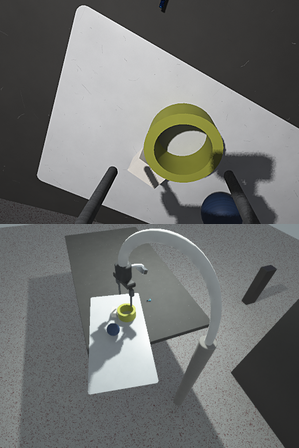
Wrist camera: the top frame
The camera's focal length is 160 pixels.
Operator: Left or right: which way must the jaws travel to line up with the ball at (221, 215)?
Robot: right
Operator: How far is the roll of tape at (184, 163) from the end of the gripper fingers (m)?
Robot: ~0.093 m
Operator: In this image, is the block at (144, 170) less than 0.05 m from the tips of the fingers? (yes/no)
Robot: no
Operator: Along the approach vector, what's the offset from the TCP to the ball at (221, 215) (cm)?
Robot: ~4.7 cm
